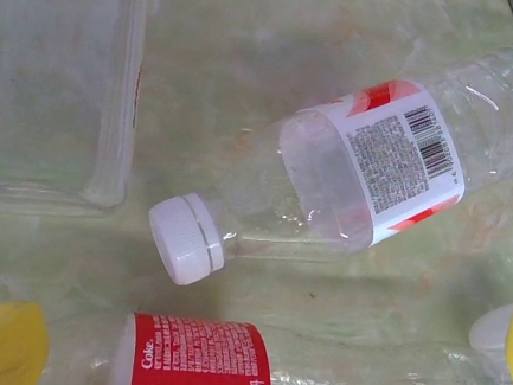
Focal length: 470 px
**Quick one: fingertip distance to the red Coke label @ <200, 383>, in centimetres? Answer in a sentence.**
The red Coke label @ <200, 383> sits 6.9 centimeters from the gripper's fingertips.

